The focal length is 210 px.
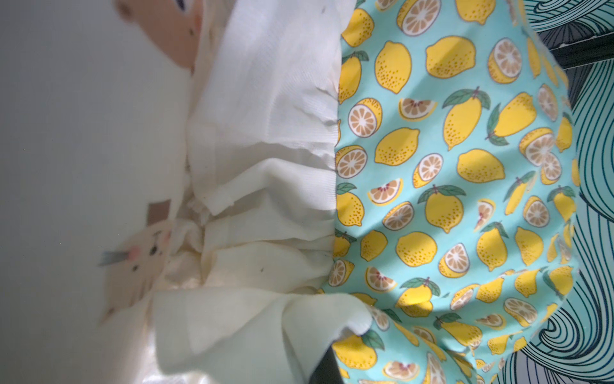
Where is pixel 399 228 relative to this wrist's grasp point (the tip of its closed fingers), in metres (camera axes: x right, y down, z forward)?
(0.058, -0.031, 0.034)

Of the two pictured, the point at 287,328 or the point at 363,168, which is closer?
the point at 287,328

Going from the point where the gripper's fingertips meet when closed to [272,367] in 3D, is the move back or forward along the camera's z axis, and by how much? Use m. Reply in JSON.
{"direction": "back", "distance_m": 0.022}

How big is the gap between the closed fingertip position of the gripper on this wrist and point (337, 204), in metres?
0.06

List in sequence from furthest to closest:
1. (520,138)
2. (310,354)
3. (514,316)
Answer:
(514,316) → (520,138) → (310,354)

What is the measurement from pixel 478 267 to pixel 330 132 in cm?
12.0

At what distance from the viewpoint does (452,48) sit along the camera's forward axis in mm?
133

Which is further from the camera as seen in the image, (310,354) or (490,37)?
(490,37)

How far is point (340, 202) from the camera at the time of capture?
13.4 centimetres

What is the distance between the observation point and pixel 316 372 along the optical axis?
0.206 ft

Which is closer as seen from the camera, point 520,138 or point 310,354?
point 310,354

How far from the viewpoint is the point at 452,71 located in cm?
13.5

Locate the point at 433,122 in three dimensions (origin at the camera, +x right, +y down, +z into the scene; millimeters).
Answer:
(73, -38, 121)

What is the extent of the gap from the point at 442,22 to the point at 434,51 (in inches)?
0.58

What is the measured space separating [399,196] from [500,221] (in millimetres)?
65

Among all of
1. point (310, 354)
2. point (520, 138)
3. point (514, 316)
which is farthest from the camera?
point (514, 316)

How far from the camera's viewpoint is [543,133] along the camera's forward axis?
0.12 meters

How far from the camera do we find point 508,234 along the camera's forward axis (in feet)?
0.44

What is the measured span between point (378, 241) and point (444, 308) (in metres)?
0.07

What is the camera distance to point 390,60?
139 millimetres

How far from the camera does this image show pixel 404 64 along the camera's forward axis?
13.8 centimetres

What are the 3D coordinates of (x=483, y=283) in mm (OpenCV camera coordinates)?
(116, 55, 139)

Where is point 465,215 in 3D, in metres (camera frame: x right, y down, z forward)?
(0.093, 0.012, 0.124)

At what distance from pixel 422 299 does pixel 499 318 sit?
2.34 inches

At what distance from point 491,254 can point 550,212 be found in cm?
4.8

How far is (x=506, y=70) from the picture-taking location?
0.13 metres

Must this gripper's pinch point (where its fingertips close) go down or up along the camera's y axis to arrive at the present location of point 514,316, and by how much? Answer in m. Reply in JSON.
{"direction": "down", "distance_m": 0.026}
